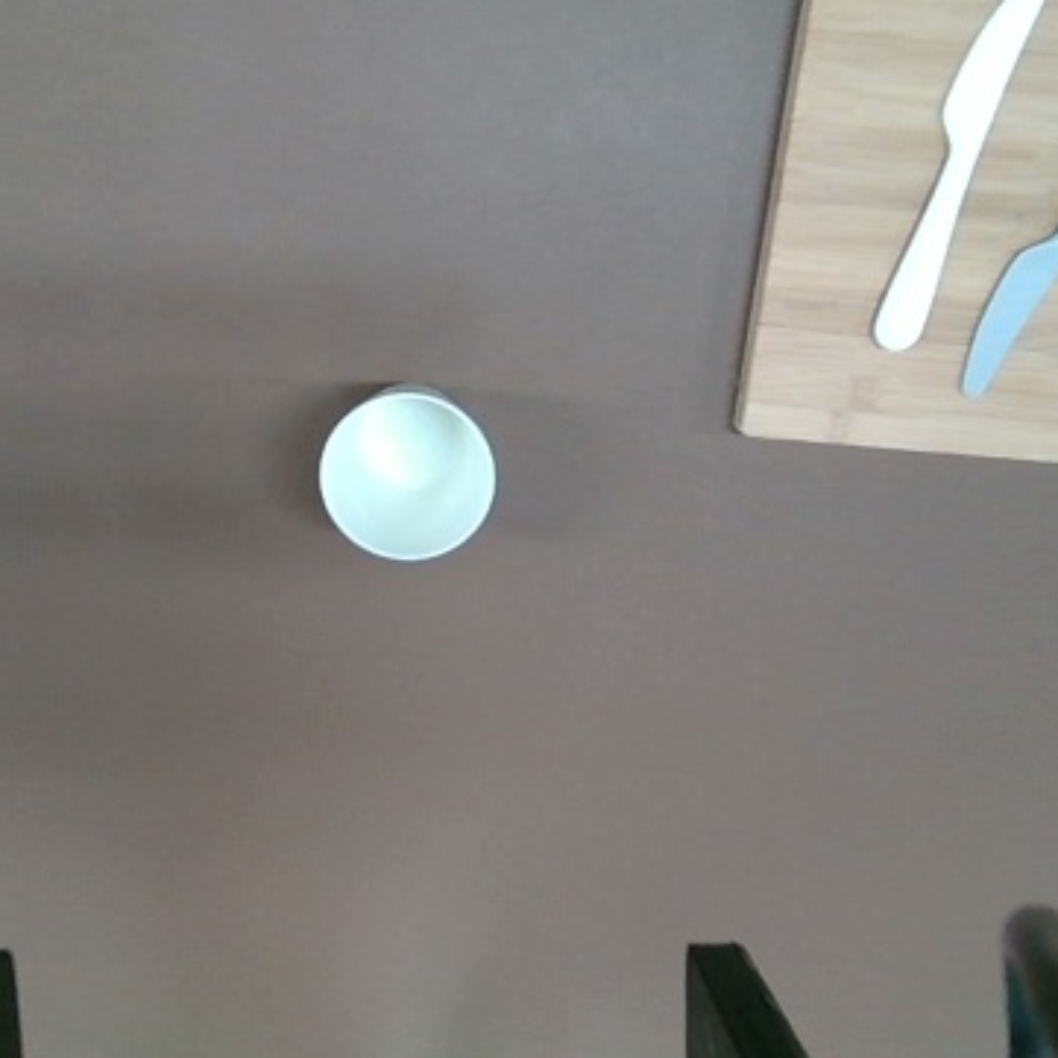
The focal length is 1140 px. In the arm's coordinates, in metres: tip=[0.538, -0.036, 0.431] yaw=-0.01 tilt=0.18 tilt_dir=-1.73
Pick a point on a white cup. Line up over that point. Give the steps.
White cup: pixel (408, 470)
Going straight down, the gripper lands at: (417, 435)
Offset right in the image ~ -0.004 m
Offset up in the image ~ -0.017 m
Image right, in the arm's axes = (cos(yaw), sin(yaw)) = (cos(-0.01), sin(-0.01)) = (1.000, -0.010)
Image up, in the arm's axes = (-sin(yaw), cos(yaw)) = (0.010, 1.000)
Move = offset right * image right + offset up * image up = -0.004 * (1.000, -0.010) + (-0.017) * (0.010, 1.000) = (-0.004, -0.017) m
Target = tip + move = (0.538, -0.036) + (-0.004, -0.017) = (0.534, -0.053) m
Distance to move = sqrt((-0.004)**2 + (-0.017)**2) = 0.017 m
Lined up before moving (within 0.02 m)? 0.017 < 0.02, so yes
